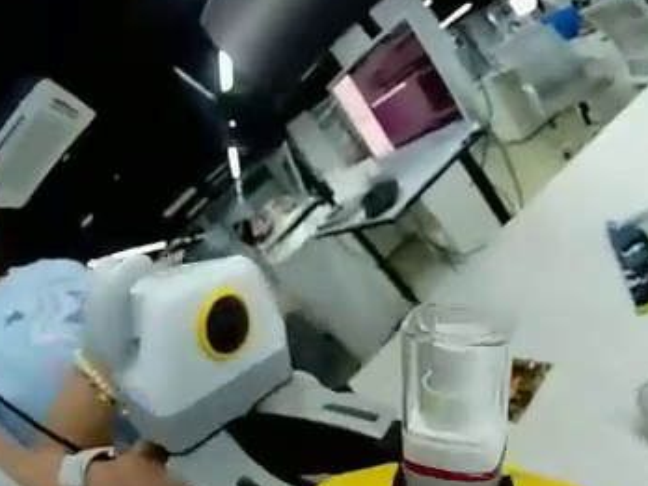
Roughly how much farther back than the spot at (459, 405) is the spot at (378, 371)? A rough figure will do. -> Around 0.39 meters
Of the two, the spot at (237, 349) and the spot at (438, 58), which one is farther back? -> The spot at (438, 58)
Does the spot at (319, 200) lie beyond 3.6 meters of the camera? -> No
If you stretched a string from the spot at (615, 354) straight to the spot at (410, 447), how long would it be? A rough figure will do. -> Around 0.24 meters
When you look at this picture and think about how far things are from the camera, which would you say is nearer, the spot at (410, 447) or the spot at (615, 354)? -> The spot at (410, 447)
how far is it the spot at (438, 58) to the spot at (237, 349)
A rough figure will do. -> Around 0.62 meters
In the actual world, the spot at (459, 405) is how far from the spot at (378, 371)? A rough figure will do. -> Around 0.41 meters
